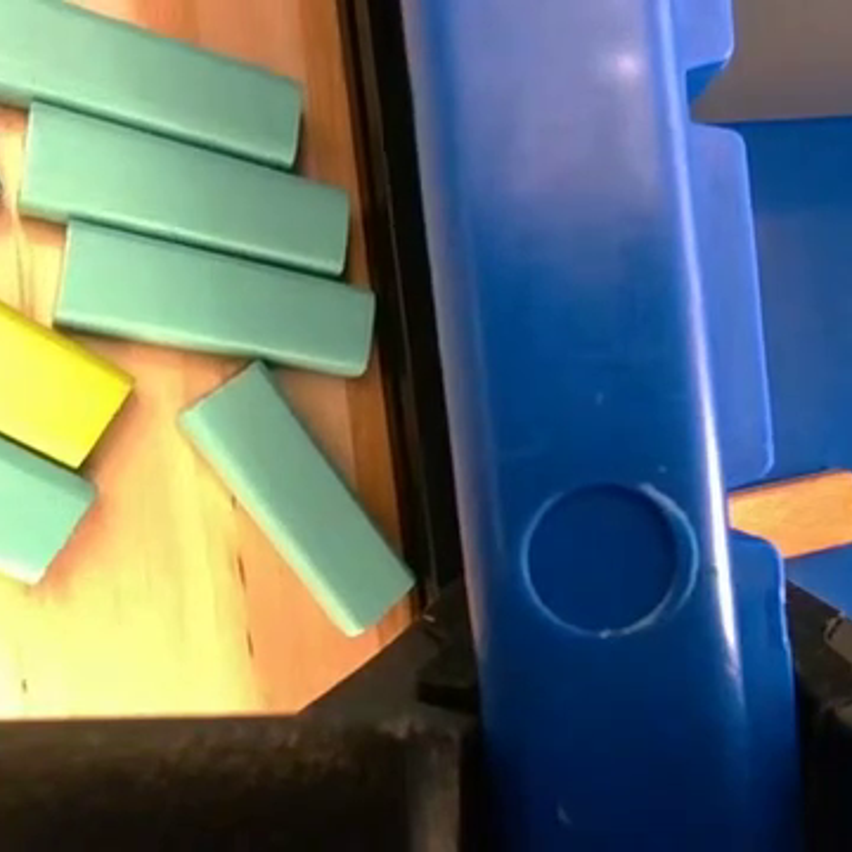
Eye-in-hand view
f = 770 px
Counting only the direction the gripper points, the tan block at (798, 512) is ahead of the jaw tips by 0.125 metres.
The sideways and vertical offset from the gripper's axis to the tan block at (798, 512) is 0.075 metres right and 0.056 metres down.
